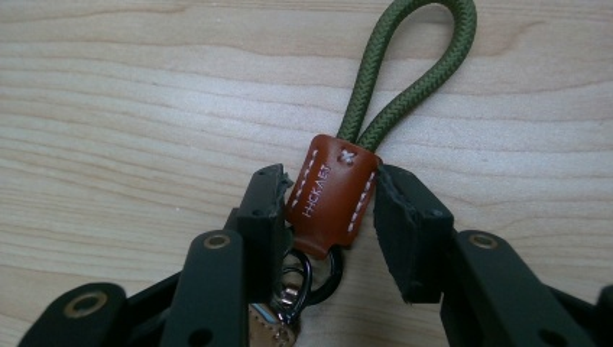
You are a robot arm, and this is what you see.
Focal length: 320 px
Checking: how far is the surface at (417, 159) from my camera right now (mm)? No need to be exact. 111
Checking: how far is the wooden table @ (130, 109) from my camera right now (mm)? No need to be exact. 132
Checking: how far is the surface at (307, 161) from my camera right now (mm)? No need to be exact. 107
Checking: how far is the surface at (563, 242) from my camera right now (mm)? No need to be exact. 100
